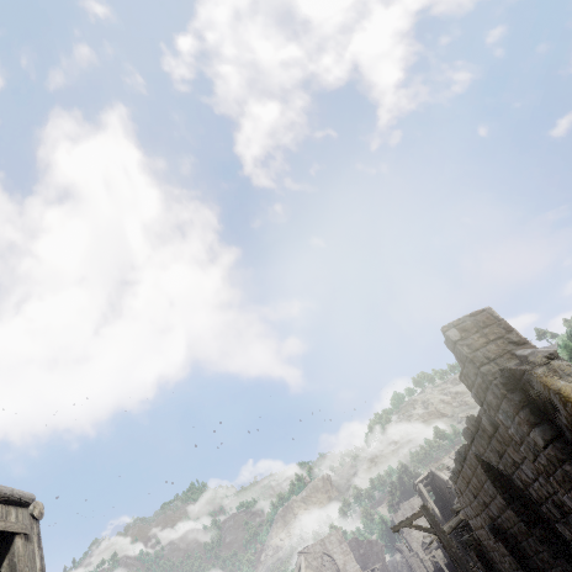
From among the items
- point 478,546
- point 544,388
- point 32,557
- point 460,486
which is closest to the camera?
point 544,388

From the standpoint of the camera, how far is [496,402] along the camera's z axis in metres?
9.15

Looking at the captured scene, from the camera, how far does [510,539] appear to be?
13.9m

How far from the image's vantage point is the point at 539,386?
7.83 meters

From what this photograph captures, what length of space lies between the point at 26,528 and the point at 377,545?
73676mm

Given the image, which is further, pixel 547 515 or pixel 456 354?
pixel 547 515

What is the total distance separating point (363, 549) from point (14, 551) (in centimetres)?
7331

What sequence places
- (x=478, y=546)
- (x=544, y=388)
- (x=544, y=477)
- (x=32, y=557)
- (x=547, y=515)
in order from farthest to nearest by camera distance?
(x=478, y=546) → (x=547, y=515) → (x=544, y=477) → (x=32, y=557) → (x=544, y=388)

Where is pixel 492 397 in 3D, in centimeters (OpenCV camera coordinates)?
(453, 251, 919)

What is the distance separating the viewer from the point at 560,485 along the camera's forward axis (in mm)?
8436

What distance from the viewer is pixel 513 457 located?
10.6 meters

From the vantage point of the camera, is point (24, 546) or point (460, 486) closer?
point (24, 546)

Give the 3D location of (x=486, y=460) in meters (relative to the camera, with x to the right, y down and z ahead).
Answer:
(5.79, 5.15, 12.09)

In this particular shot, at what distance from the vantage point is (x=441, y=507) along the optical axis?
46697 millimetres

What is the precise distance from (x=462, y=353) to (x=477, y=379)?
2.16ft

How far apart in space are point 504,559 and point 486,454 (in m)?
6.04

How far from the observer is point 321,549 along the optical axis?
48.2 metres

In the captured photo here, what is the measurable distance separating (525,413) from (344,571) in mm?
48956

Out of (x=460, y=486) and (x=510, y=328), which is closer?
(x=510, y=328)

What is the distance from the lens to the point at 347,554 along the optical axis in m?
47.5

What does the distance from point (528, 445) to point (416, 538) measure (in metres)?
71.9

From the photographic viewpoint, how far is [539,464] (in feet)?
28.8

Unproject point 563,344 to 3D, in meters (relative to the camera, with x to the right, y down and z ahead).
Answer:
(23.62, 5.13, 36.04)
